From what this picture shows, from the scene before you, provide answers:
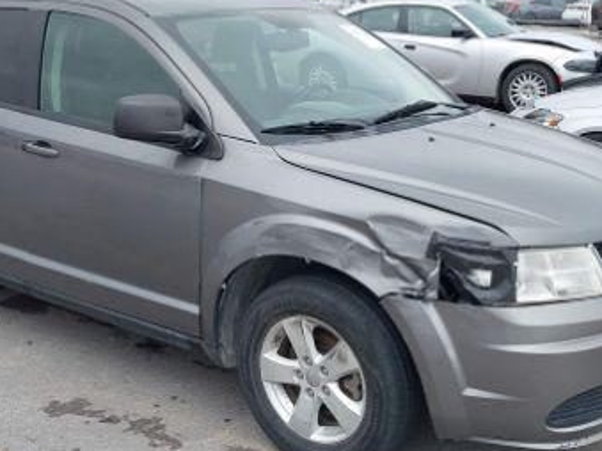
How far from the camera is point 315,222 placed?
3.56 m

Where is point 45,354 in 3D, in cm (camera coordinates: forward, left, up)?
(490, 130, -65)

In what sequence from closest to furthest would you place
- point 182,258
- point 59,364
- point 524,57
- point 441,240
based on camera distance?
point 441,240
point 182,258
point 59,364
point 524,57

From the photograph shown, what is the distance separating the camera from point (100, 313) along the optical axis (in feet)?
14.6

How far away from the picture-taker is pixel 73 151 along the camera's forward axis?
434 cm

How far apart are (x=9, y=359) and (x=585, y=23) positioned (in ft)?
125

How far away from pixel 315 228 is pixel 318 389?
2.04ft

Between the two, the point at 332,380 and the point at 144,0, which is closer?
the point at 332,380

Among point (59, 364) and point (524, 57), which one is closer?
point (59, 364)

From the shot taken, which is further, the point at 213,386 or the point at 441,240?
the point at 213,386

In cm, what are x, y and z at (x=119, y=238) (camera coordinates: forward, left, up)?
(423, 79, -6)

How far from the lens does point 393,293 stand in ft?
11.0

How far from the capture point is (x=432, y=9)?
14251 mm

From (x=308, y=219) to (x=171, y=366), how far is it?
1557mm

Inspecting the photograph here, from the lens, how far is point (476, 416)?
3.35m

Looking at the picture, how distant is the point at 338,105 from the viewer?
437 centimetres

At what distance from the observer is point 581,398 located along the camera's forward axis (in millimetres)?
3391

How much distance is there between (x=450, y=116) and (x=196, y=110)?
51.6 inches

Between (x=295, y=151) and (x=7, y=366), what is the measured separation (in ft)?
6.40

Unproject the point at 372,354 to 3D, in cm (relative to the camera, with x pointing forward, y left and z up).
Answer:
(343, -25, -45)

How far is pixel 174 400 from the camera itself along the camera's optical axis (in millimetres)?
4395

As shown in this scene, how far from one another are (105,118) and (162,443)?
4.73 feet

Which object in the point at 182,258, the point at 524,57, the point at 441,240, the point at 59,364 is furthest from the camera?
the point at 524,57
